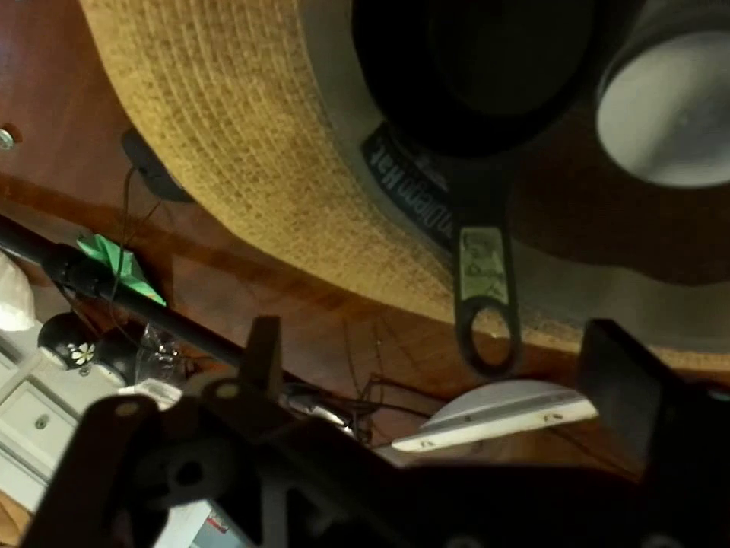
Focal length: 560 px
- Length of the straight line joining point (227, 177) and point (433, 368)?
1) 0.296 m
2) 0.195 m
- 1
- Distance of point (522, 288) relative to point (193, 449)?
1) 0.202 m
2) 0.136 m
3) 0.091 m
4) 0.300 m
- 2
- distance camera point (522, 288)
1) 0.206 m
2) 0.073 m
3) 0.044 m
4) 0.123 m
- 1
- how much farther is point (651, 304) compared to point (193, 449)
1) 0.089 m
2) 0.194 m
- 1
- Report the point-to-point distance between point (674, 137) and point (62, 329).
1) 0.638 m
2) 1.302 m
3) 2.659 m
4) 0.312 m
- 1
